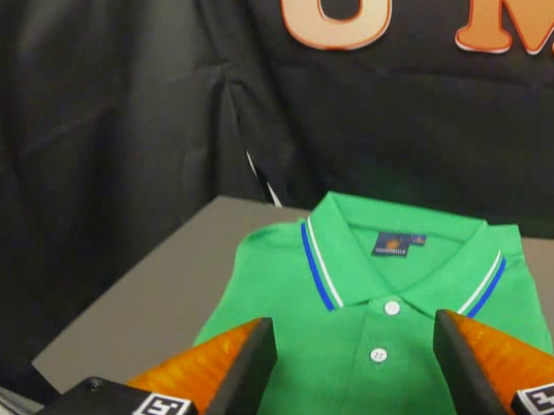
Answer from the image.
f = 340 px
What's the distance from my viewpoint to the plain grey board @ x=166, y=287?
[A] 194 millimeters [B] 284 millimeters
Answer: B
The plain grey board @ x=166, y=287 from point x=254, y=149, distance?
[A] 1367 millimeters [B] 490 millimeters [C] 819 millimeters
Answer: C
Point x=254, y=149 — depth?
[A] 1984 millimeters [B] 556 millimeters [C] 1050 millimeters [D] 294 millimeters
Answer: C
Seen from the camera, which is farther off, point x=268, y=82 or point x=317, y=201?
[A] point x=268, y=82 [B] point x=317, y=201
Answer: B
Point x=498, y=70 or point x=484, y=178: which one is nearer the camera?
[A] point x=484, y=178 [B] point x=498, y=70
Answer: B
Depth estimate for point x=198, y=328, please.
[A] 367 millimeters [B] 239 millimeters
Answer: B
Range to point x=164, y=284?
[A] 288 millimeters [B] 416 millimeters
Answer: A
How far is point x=317, y=201 from point x=198, y=328?
[A] 331 millimeters [B] 940 millimeters [C] 558 millimeters
Answer: B
